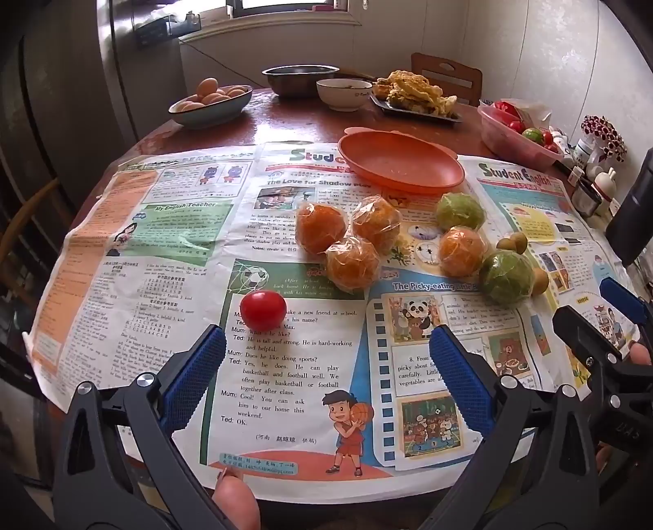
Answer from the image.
What's the depth of point (x=396, y=388) in this frame, in cm? Round it.

Looking through the camera, point (x=396, y=388) is about 14 cm away.

Point (x=217, y=425) or the orange plate at (x=402, y=165): which one is nearer the camera?

Between point (x=217, y=425) and the orange plate at (x=402, y=165), the one more in the foreground is point (x=217, y=425).

Estimate how far from the lens point (x=209, y=318) is. Give it in cm. Round it.

Point (x=209, y=318) sits 17 cm from the camera.

Tell me how far into the scene point (x=287, y=208) sits, measured from the camera. Give it in cm. Round it.

The distance from the camera to point (x=287, y=208) is 24 cm.

Camera distance of point (x=527, y=338), in cm? Round it.

The z-distance from the camera to point (x=527, y=338) is 16 cm.

